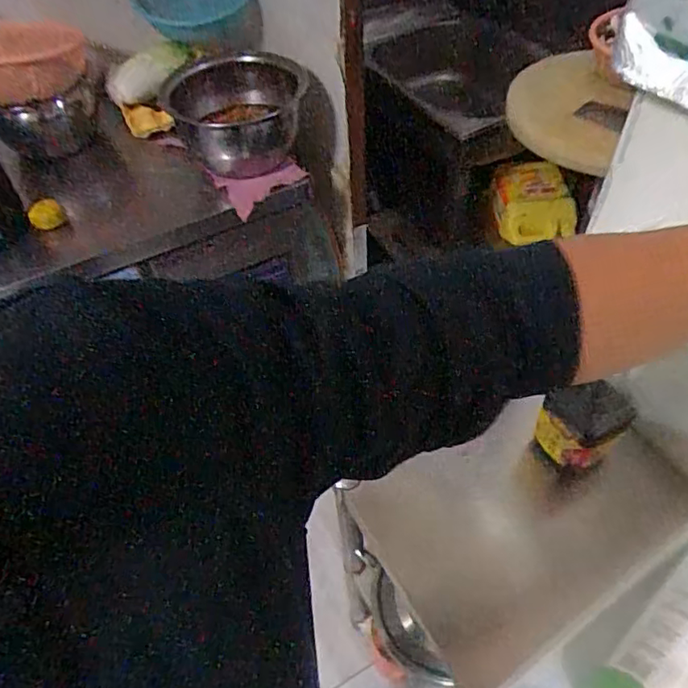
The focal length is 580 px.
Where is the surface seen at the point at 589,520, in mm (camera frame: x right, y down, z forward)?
(386, 277, 905)

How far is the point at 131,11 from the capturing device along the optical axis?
1075 mm

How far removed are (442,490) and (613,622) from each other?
1.353 feet

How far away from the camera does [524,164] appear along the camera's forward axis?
142.3cm

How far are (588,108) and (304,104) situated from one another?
1.715ft

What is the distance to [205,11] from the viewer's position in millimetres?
1144

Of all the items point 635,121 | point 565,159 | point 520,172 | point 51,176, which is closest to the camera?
point 635,121

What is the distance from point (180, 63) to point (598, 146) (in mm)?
783

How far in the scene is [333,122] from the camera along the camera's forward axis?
41.27 inches

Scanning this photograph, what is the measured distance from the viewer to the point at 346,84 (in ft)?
3.294

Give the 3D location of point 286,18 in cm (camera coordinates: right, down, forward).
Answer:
(-10.4, -59.0, 104.2)

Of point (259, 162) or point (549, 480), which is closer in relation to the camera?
point (549, 480)

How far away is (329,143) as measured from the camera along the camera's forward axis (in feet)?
3.468

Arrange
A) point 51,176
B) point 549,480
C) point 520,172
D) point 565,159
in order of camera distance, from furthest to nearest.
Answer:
point 520,172 → point 565,159 → point 51,176 → point 549,480

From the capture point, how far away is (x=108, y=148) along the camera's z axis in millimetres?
1046

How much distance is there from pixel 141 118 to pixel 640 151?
33.37 inches

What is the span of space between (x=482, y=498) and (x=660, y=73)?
694mm

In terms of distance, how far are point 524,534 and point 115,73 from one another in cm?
107.9

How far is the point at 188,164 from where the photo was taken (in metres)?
1.056

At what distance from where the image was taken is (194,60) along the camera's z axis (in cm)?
102.4

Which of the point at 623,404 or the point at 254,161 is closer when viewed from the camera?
the point at 623,404

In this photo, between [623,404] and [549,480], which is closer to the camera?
[623,404]

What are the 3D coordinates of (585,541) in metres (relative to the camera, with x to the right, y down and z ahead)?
(0.383, 0.314, 0.913)
